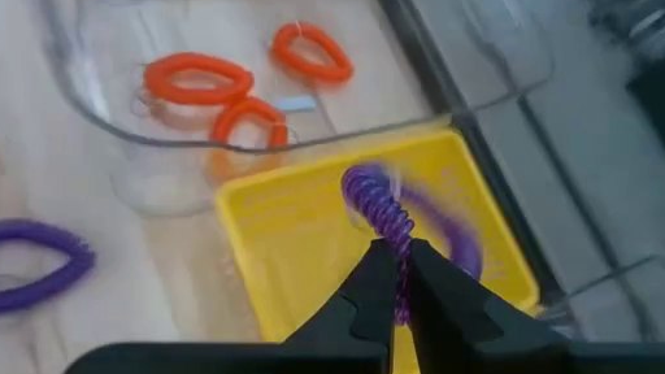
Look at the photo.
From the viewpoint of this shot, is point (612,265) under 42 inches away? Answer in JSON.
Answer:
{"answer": false}
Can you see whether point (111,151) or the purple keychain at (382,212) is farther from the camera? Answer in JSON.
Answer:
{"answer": "point (111,151)"}
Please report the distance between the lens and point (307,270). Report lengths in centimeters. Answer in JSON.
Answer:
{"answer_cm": 24.0}
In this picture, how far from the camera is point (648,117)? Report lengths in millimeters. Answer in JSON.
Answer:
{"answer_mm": 2132}
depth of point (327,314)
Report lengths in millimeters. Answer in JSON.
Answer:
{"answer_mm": 68}
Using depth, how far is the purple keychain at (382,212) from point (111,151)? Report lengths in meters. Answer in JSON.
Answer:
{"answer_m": 0.178}
